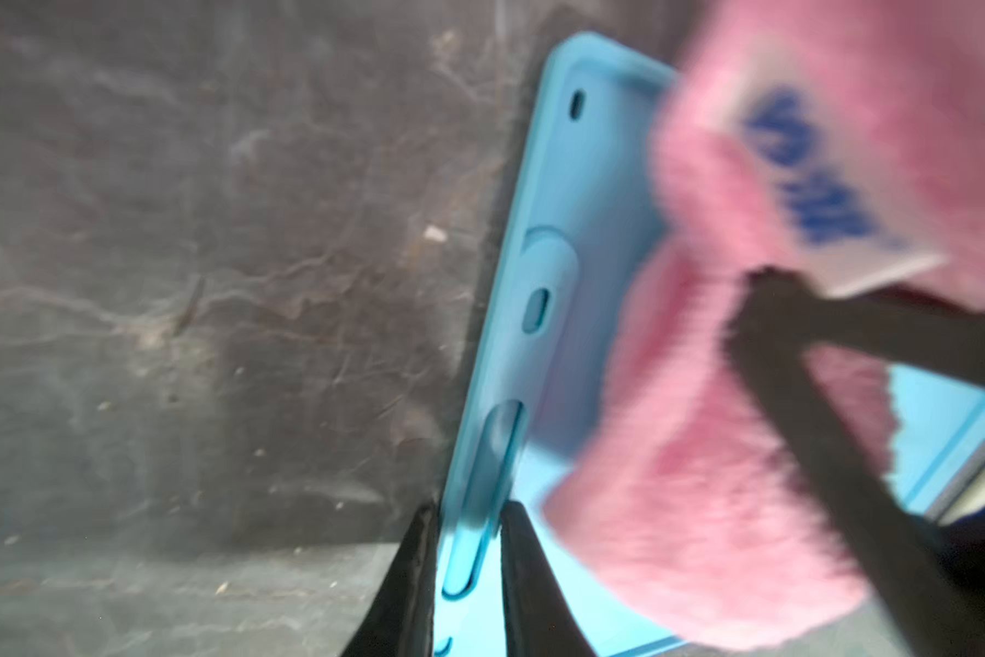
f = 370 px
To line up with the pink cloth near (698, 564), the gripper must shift right.
